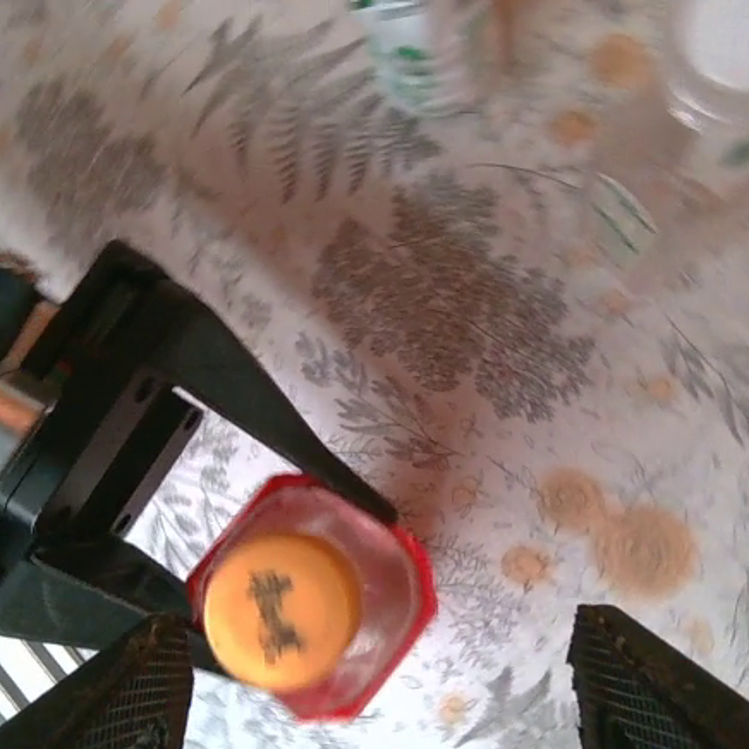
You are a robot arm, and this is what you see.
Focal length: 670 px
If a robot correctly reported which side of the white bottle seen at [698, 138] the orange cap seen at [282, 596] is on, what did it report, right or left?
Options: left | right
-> left
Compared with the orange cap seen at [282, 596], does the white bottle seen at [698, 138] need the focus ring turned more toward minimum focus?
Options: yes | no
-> no
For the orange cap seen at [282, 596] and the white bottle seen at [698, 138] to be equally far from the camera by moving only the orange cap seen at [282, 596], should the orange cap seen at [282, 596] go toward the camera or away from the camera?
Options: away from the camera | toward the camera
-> away from the camera
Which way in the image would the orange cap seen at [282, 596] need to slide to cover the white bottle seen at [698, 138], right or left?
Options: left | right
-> right
